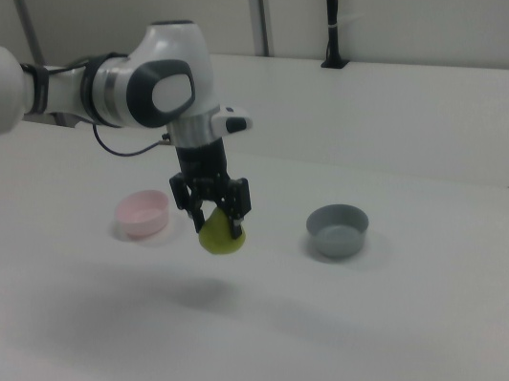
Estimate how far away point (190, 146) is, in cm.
88.3
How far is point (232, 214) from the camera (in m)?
0.928
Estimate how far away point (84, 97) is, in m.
0.808
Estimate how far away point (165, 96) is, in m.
0.773
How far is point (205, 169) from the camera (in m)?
0.890
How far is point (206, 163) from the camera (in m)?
0.887
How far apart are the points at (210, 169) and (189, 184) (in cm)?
7.0
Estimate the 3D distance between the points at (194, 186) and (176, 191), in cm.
5.1
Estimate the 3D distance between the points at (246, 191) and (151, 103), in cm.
22.9
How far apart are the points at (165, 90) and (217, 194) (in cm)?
21.4
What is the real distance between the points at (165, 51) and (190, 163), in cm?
18.1
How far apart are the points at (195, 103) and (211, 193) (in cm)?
15.2
